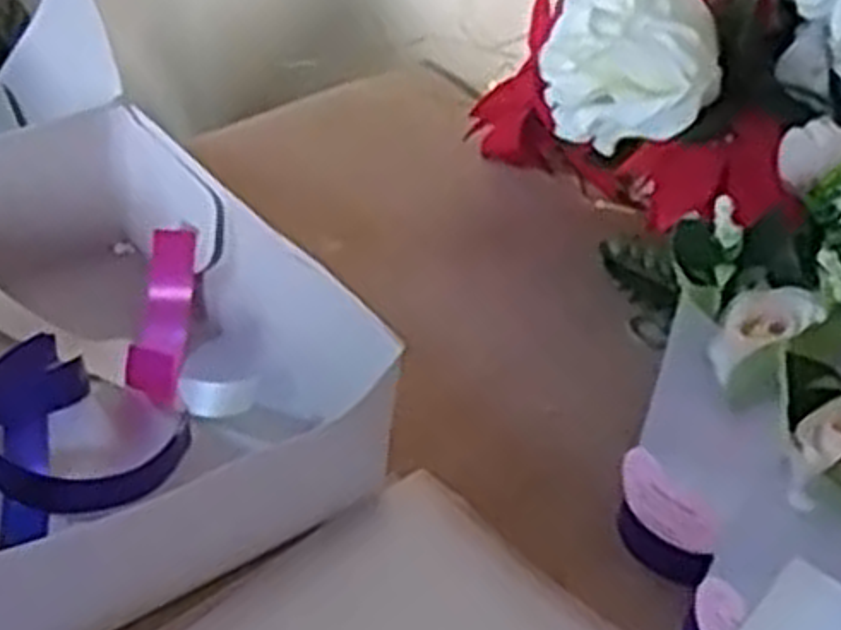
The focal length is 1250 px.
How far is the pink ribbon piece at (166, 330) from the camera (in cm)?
54.2
